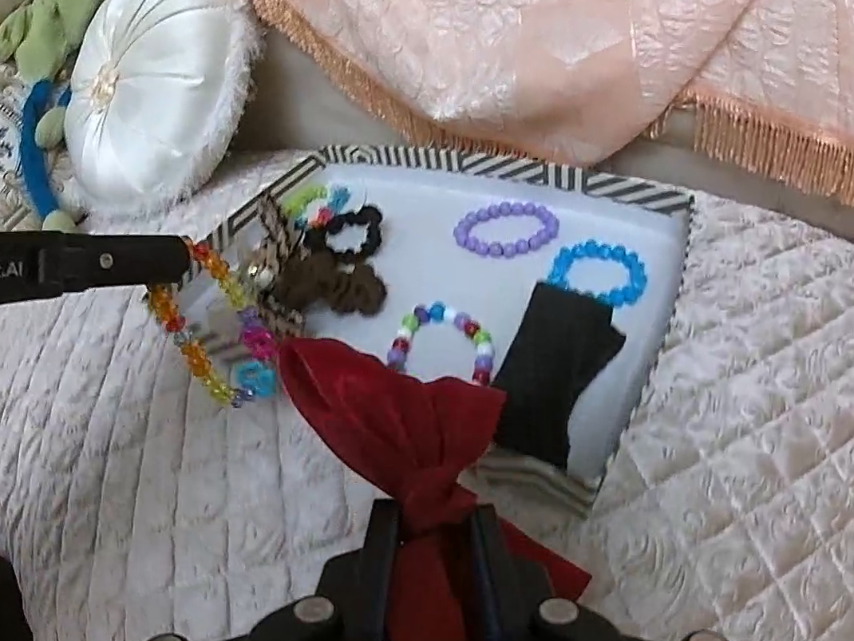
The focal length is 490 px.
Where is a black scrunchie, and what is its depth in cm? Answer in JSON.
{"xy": [566, 340], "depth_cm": 21.5}
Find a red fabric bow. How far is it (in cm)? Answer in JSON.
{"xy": [410, 434], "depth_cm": 13.0}
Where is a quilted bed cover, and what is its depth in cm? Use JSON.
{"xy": [828, 484], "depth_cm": 17.3}
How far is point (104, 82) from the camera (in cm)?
43.5
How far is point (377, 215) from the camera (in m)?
0.34
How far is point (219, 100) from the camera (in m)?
0.43
